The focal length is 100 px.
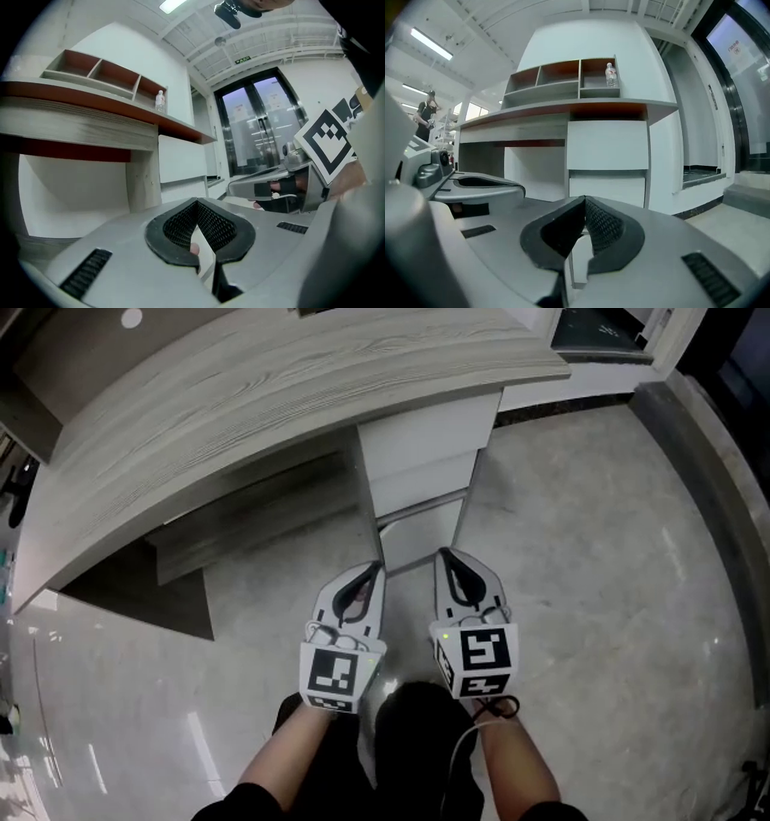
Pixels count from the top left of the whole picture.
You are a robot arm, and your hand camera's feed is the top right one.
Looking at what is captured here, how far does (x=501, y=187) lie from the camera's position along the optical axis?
0.337 feet

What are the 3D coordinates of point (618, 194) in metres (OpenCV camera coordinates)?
(0.105, 0.105, 0.244)

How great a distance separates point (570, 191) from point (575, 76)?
84.1cm

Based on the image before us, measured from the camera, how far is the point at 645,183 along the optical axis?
23.4cm

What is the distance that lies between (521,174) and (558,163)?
1.018ft

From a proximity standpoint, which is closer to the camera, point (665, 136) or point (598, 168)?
point (598, 168)

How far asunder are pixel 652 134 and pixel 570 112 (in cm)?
63.4

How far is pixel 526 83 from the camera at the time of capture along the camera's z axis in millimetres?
777

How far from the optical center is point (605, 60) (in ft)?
1.801

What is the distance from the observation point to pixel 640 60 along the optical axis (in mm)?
605

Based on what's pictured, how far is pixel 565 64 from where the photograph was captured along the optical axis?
61.0 centimetres

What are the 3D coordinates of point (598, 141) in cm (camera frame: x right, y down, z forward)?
(5.1, -2.9, 23.6)

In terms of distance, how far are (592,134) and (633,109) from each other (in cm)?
12.7

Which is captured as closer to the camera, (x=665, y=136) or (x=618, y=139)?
(x=618, y=139)

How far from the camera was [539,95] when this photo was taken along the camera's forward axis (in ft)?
2.297

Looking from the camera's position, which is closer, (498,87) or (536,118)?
(536,118)

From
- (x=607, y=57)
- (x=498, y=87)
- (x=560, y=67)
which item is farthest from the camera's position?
(x=498, y=87)

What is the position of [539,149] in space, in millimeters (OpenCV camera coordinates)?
(-263, -27, 692)

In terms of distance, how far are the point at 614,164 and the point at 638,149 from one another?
0.071 meters

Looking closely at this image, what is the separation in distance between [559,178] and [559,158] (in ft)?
0.436

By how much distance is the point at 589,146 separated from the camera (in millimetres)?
240

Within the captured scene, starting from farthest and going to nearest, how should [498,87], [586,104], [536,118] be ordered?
[498,87] → [536,118] → [586,104]

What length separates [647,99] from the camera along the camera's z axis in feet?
1.966
